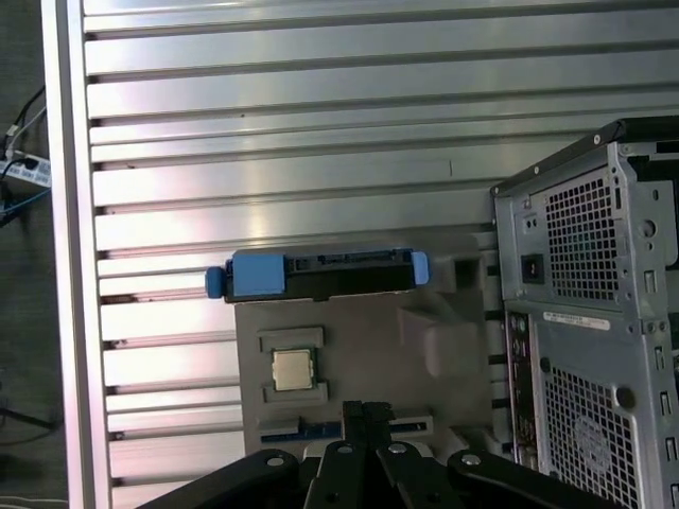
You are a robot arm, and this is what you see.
What's the distance from my viewpoint to the grey holder at column 361, row 339?
A. 0.72 meters B. 0.10 meters C. 0.19 meters D. 0.37 meters
Answer:
D
At what distance from the camera does pixel column 144, row 164 appear?
A. 0.22 meters B. 1.11 meters C. 0.38 meters D. 0.65 meters
Answer:
C
What's the camera-distance offset of pixel column 560, row 38 beyond pixel column 644, row 352?
A. 0.29 meters B. 0.18 meters C. 0.46 meters D. 0.12 meters
Answer:
B
Straight-line distance, the disk at column 319, row 276 to the grey holder at column 361, row 339?
A. 0.40 meters B. 0.16 meters C. 0.25 meters D. 0.63 meters
Answer:
B
From where this photo was taken, how far away is pixel column 212, row 375?
A. 0.20 meters B. 0.37 meters
Answer:
B
From pixel column 212, row 375, how far is pixel column 202, row 241?
A. 0.12 meters B. 0.20 meters C. 0.07 meters
Answer:
A
Say how far pixel column 560, row 38 is from pixel column 144, row 164.
A. 1.75 meters B. 0.84 meters C. 0.19 meters D. 0.40 meters
Answer:
D
Can you tell how far the disk at column 319, row 276 is from the camera?
A. 0.11 meters B. 0.22 meters C. 0.45 meters D. 0.93 meters
Answer:
B
